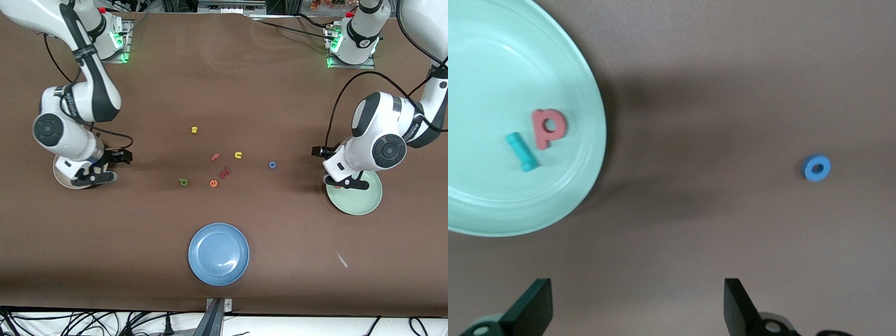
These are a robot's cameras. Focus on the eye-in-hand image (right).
How far forward of the tool tip is the plate at pixel (459, 209), along the tool axis? No need to be exact. Use a full sentence.
Answer:
Measured along the approach axis, the fingertips are short of the plate at pixel (459, 209) by 3 inches.
If you want to line up with the plate at pixel (459, 209), is it a left or a right move? Use a full sentence.
Answer:
With the gripper as reference, the plate at pixel (459, 209) sits to the left.
Does the robot need to move its hand up or down, as its camera sees things, to point at the plate at pixel (459, 209)? Use a full sentence.
Answer:
In the wrist camera frame, the gripper points at the plate at pixel (459, 209) by going up.
